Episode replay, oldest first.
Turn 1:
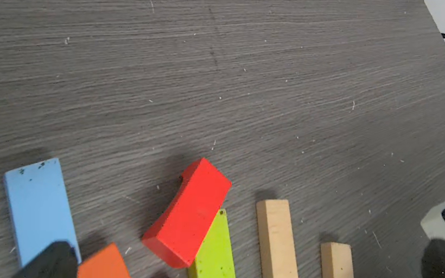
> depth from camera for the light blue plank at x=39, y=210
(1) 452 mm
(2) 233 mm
2
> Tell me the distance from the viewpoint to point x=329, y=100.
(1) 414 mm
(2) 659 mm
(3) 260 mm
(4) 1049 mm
1
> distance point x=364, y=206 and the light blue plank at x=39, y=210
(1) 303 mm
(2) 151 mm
1
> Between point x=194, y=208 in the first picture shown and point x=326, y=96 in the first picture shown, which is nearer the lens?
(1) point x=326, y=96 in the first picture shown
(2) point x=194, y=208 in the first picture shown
2
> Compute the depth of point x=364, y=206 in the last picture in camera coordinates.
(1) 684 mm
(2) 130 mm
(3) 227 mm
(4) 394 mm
4
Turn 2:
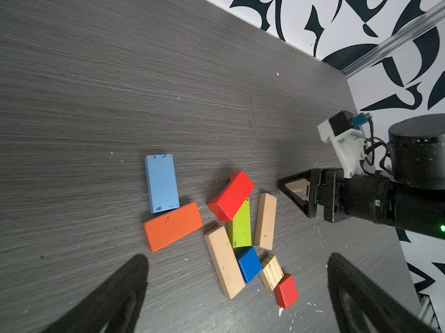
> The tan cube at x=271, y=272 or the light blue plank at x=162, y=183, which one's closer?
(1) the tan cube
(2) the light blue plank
2
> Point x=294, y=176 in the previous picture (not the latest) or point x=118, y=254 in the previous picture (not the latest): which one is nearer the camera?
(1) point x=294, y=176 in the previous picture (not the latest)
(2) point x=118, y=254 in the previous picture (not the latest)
2
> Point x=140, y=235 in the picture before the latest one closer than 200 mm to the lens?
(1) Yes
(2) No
2
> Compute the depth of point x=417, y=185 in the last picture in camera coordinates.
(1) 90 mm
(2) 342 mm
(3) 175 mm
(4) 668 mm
3
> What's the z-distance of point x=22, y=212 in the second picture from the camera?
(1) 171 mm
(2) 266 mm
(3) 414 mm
1
